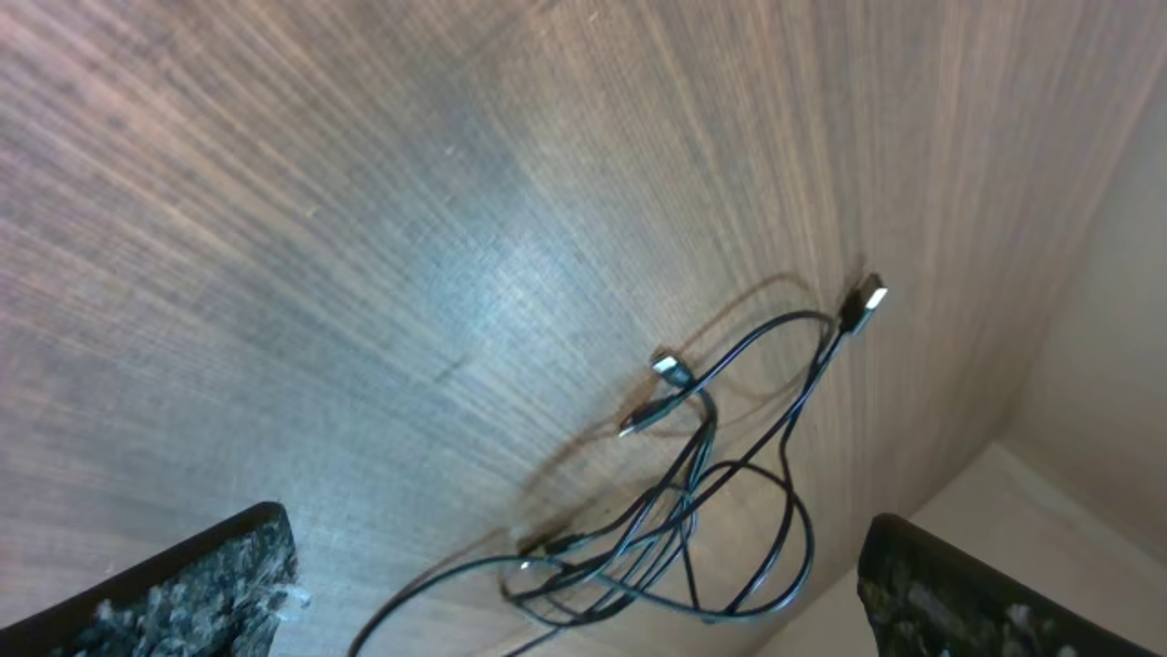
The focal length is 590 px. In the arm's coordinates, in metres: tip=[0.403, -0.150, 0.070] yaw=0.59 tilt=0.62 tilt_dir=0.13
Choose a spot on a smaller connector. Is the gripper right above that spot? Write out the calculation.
Smaller connector: pixel (865, 298)
Spot straight below the gripper: (401, 278)
Offset right in the picture ≈ 0.215 m
Offset up in the picture ≈ -0.090 m
Picture right, in the arm's axes = (cos(yaw), sin(yaw)) = (cos(0.59), sin(0.59)) = (0.831, 0.556)
Picture up, in the arm's axes = (-sin(yaw), cos(yaw)) = (-0.556, 0.831)
Move = offset right × picture right + offset up × picture up = 0.215 × (0.831, 0.556) + (-0.090) × (-0.556, 0.831) = (0.229, 0.045) m
Target = tip + move = (0.403, -0.150) + (0.229, 0.045) = (0.632, -0.105) m
Distance to move = √(0.229² + 0.045²) = 0.233 m
Lined up (within 0.02 m)? 0.233 ≥ 0.02, so no
